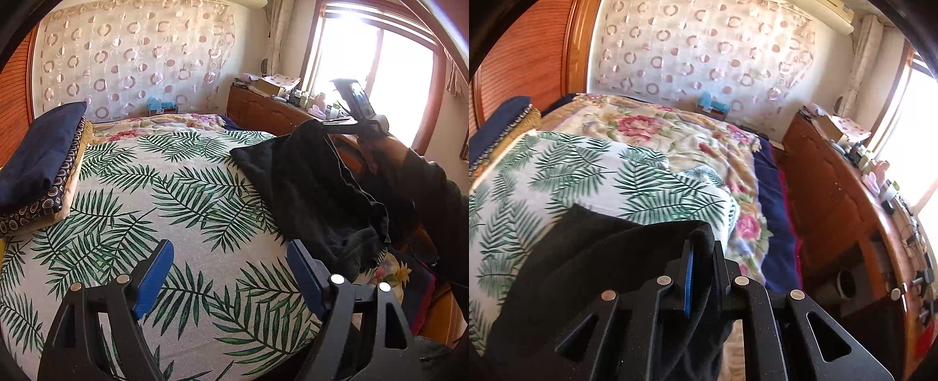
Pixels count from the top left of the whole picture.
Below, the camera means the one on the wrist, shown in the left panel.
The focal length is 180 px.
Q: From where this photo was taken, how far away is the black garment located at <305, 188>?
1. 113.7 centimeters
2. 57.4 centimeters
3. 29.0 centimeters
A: 3.
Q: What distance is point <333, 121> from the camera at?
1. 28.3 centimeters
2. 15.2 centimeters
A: 1.
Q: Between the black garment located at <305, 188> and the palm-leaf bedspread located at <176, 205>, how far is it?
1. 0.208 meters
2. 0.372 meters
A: 1.
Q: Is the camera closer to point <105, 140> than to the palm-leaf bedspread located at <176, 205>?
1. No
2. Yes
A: 1.
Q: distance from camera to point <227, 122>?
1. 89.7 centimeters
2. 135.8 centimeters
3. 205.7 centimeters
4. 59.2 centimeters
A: 2.
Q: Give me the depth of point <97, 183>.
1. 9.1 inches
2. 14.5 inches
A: 1.
